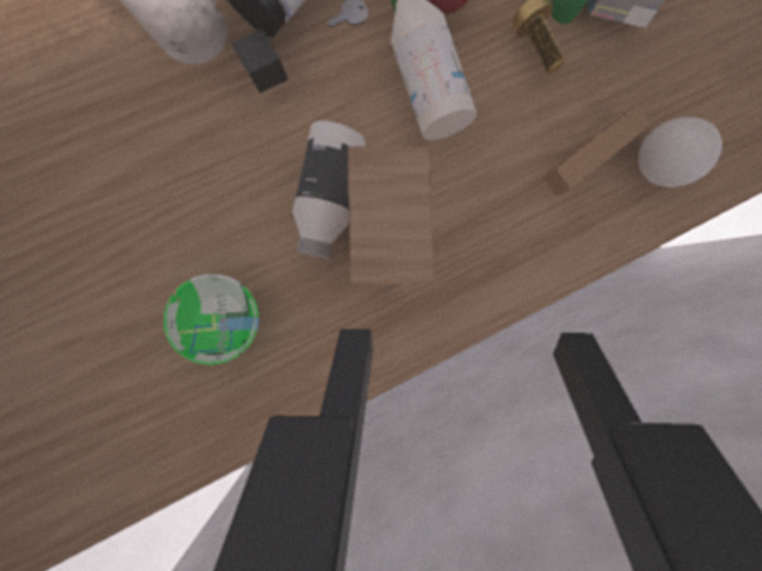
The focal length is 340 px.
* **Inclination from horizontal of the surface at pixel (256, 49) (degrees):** 0
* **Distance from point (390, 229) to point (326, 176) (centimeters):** 14.5
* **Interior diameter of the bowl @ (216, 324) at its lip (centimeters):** 7.8
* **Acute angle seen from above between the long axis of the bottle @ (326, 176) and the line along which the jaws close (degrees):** 80
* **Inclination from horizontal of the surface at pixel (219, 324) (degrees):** 0
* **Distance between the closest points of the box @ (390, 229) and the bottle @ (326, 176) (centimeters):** 0.8
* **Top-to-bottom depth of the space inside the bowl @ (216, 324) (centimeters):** 1.6
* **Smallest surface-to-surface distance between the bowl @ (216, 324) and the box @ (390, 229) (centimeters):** 9.8
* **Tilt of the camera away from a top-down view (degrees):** 1
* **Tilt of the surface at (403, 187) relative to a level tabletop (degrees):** 0
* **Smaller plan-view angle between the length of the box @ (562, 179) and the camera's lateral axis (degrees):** 38
